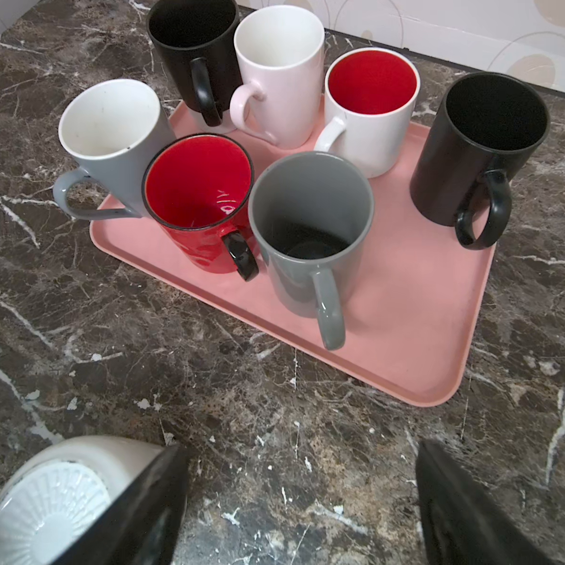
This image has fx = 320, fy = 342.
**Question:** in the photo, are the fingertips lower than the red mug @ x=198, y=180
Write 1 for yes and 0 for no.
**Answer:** 1.

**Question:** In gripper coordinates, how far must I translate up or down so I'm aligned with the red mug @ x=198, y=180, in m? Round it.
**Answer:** The TCP, moving up or down in the gripper's own frame to center on the red mug @ x=198, y=180, needs to go 0.03 meters up.

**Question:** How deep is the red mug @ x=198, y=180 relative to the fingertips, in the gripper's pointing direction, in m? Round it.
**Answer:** 0.23 meters or so.

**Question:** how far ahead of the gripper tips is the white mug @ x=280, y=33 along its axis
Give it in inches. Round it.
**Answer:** Roughly 12 inches ahead of the tips.

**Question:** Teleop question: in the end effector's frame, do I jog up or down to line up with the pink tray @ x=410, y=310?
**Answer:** It's down.

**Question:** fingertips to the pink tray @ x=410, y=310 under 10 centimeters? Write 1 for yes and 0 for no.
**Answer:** 0

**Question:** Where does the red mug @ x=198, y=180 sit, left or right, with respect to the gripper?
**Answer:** Left.

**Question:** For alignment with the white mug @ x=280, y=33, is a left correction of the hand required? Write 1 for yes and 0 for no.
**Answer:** 1

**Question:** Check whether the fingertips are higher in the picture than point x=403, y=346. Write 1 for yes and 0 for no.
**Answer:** 0.

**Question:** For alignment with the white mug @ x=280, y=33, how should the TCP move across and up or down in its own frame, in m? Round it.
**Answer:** It's 0.02 meters left and 0.15 meters up in the gripper's frame.

